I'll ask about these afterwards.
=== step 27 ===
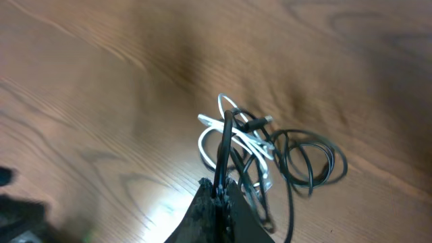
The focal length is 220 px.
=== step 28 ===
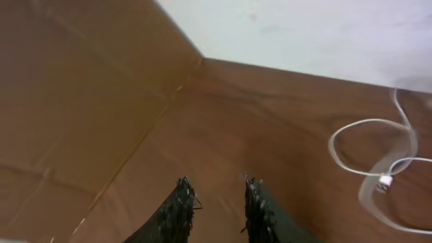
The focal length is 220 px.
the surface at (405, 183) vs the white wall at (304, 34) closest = The surface at (405, 183)
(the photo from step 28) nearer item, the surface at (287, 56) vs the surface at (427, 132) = The surface at (427, 132)
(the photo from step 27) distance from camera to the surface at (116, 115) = 462 millimeters
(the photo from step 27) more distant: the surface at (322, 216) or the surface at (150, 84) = The surface at (150, 84)
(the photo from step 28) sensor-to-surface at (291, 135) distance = 452 millimeters
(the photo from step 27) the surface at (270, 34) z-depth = 434 millimeters
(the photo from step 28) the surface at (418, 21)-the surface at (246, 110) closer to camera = The surface at (418, 21)
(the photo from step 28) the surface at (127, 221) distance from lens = 602 millimeters
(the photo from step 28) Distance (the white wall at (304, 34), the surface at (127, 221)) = 630 millimeters
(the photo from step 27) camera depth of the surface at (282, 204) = 375 millimeters
